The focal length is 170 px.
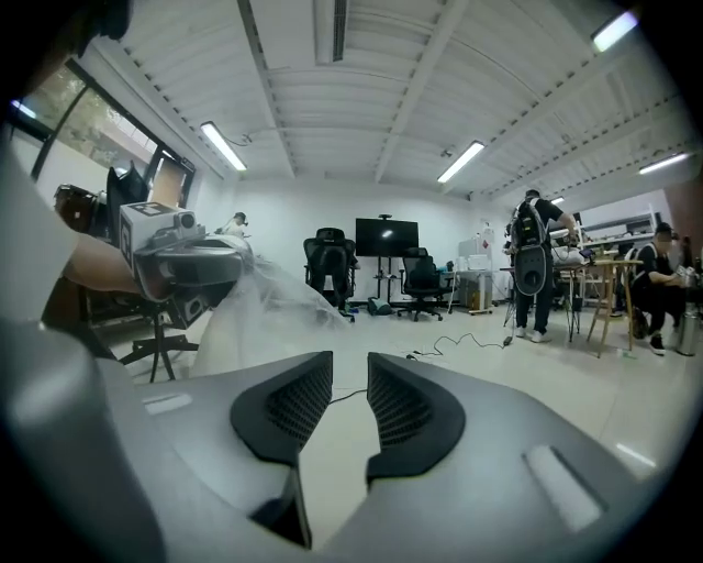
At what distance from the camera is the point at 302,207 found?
10.675 ft

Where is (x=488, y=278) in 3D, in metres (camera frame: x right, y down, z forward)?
(2.890, 0.059, 2.895)

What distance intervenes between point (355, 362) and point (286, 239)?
2.87 m

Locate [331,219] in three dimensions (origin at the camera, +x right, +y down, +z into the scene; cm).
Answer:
(-40.0, -116.9, 330.8)

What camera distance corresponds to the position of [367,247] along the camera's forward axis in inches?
118.18

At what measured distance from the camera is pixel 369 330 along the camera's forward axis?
1.82 meters

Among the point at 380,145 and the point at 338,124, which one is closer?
the point at 338,124

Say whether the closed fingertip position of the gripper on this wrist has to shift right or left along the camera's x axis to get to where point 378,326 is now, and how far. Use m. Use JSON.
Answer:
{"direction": "right", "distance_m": 0.353}

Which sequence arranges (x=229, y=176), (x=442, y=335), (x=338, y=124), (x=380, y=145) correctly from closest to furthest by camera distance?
1. (x=442, y=335)
2. (x=338, y=124)
3. (x=380, y=145)
4. (x=229, y=176)

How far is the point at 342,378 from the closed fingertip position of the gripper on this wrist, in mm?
909

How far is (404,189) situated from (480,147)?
1.93 m

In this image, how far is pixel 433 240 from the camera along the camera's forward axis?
349.2 centimetres

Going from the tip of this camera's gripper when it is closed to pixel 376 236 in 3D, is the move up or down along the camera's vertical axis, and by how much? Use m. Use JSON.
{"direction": "up", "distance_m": 0.779}

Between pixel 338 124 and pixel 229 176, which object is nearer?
pixel 338 124

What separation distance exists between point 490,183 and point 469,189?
56.7 cm

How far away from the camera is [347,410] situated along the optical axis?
23.50 inches

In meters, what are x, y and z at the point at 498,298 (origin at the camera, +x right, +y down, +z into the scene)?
(3.828, 0.587, 3.445)

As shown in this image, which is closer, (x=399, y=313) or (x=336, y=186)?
(x=399, y=313)

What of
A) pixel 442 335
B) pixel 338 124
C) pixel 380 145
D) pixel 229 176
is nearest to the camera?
pixel 442 335

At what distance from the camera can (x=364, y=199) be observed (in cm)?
339.1

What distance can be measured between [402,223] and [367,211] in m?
0.81

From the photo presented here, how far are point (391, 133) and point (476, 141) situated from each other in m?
1.27

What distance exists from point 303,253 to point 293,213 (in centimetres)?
87.2

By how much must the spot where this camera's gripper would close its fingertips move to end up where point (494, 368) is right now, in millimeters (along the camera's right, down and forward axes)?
(951, 556, 688)

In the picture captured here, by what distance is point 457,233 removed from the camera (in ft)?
11.65

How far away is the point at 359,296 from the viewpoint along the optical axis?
10.777 ft

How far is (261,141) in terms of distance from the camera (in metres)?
2.21
